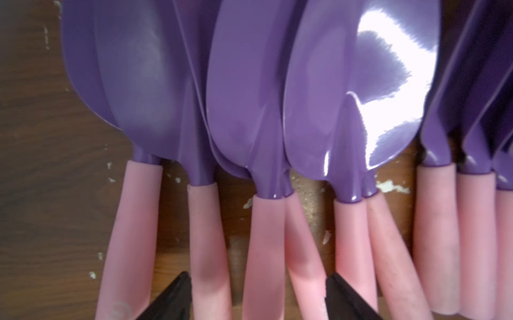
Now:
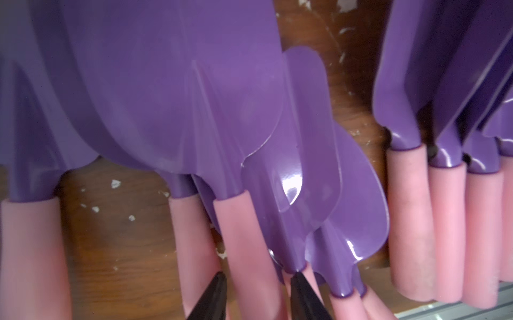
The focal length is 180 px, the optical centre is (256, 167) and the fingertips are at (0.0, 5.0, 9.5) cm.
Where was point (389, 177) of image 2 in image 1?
[420, 189]
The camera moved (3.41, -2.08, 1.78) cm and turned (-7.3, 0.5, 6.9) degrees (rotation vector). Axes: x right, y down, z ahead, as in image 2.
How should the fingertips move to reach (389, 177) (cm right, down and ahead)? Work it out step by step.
Same point in image 1: (420, 189)
Lens distortion: small
Without the rotation = (420, 189) rotated by (7.3, -0.5, -6.9) degrees = (417, 146)
Shift in y = 146 - 177 = -31 px
Pixels from centre = 146 - 167 = -21 px
Depth = (focal length · move down - pixels from centre · move ahead) / shift = (180 · (-2.08) - (-21) · 1.78) / (-31) = (-374.4 - (-37.38)) / (-31) = -337.02 / (-31) = 10.9 cm
Right of the camera = (x - centre x) · depth / focal length = (389 - 256) · 10.9 / 180 = 8.1 cm
Down from the camera = (y - centre y) · depth / focal length = (177 - 167) · 10.9 / 180 = 0.6 cm
From the fingertips = (right, down, depth) - fingertips = (8.1, 0.6, 10.9) - (0.0, 5.0, 9.5) = (8.1, -4.4, 1.4) cm
Would closing now pinch that exact spot? no
